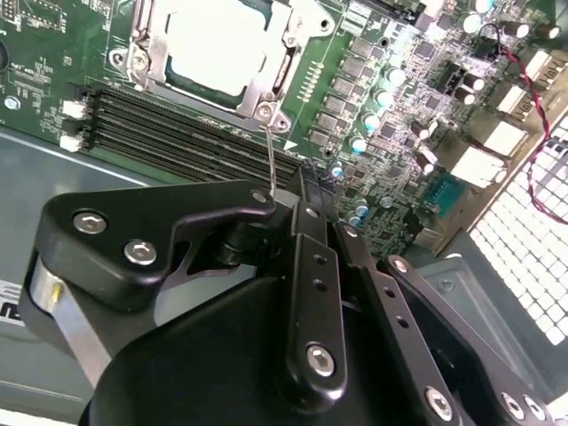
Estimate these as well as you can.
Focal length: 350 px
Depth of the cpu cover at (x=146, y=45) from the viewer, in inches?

It's about 7.0 in away.

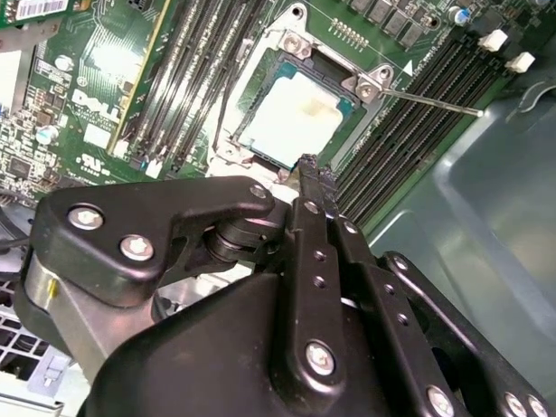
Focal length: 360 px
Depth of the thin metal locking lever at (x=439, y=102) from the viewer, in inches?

It's about 5.9 in away.

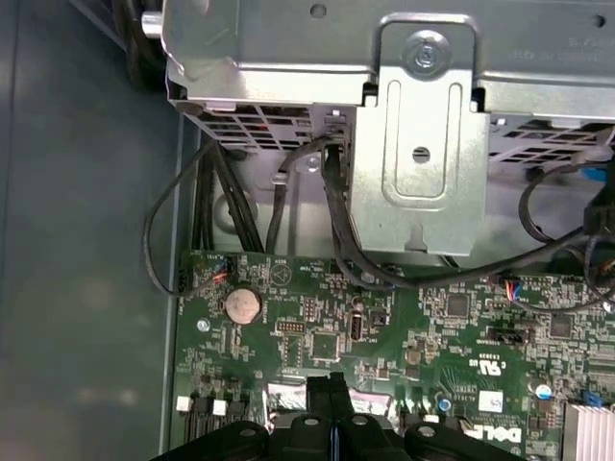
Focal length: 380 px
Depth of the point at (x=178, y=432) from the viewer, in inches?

It's about 8.8 in away.

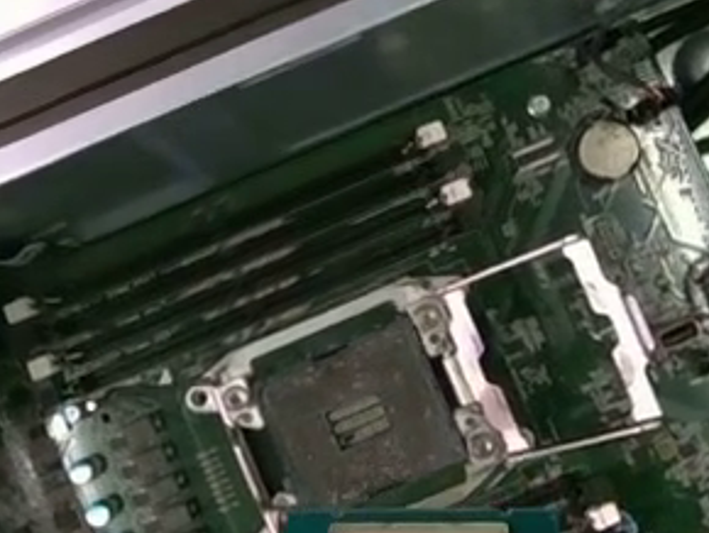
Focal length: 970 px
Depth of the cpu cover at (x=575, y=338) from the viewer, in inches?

It's about 13.0 in away.

